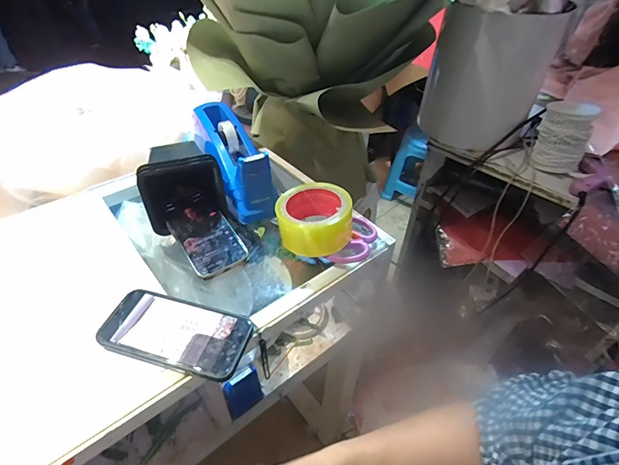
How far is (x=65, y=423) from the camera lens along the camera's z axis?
0.35 metres

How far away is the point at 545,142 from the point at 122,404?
0.82m

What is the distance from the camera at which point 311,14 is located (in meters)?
0.54

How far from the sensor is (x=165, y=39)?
1380 millimetres

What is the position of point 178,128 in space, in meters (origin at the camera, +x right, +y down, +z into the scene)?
(-0.287, -0.227, 0.803)

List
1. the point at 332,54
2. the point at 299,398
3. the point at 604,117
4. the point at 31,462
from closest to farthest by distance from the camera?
the point at 31,462, the point at 332,54, the point at 604,117, the point at 299,398

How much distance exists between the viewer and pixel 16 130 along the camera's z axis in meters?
0.80

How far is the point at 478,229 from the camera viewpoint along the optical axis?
0.84m

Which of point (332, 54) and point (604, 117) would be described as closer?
point (332, 54)

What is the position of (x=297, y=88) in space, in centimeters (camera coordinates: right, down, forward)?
(-2.4, -27.6, 70.3)

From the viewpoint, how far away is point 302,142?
2.569ft

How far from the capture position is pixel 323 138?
0.79 m

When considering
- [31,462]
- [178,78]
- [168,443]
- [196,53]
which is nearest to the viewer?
[31,462]

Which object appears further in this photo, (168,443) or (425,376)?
(425,376)

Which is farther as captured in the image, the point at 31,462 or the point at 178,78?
the point at 178,78

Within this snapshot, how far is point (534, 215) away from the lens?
2.768 ft

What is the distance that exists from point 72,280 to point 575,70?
1.24m

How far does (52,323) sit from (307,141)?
1.814 feet

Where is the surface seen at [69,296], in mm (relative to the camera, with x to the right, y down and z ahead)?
(-316, 85, 481)

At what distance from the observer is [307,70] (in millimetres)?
642

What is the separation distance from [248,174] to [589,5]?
3.724 feet

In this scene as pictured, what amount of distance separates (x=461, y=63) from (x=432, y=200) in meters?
0.32

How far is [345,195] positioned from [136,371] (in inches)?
13.01
